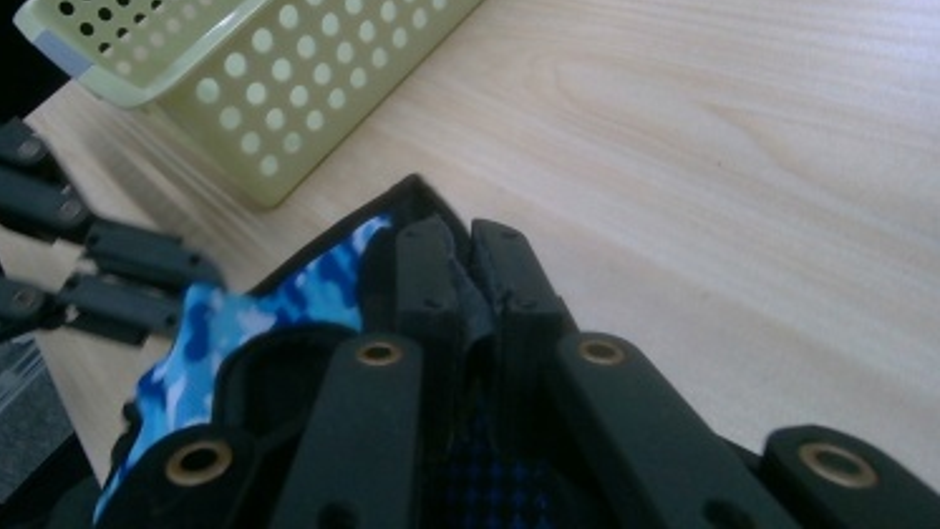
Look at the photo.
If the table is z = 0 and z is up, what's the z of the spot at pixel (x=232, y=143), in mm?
Its height is 45 millimeters.
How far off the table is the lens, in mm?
It's 175 millimeters up.
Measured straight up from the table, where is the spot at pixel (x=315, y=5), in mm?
It's 65 millimeters up.
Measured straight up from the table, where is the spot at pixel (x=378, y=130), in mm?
Its height is 0 millimeters.
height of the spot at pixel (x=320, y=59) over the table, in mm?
Its height is 45 millimeters.
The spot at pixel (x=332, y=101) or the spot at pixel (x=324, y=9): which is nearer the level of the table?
The spot at pixel (x=332, y=101) is lower.
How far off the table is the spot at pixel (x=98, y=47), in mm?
Its height is 39 millimeters.
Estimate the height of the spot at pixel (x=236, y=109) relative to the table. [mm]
Its height is 55 millimeters.
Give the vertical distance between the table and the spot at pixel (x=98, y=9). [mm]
Its height is 54 millimeters.
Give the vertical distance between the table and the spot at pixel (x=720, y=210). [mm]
It's 0 millimeters up.
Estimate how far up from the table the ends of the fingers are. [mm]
The tips are 83 millimeters up.
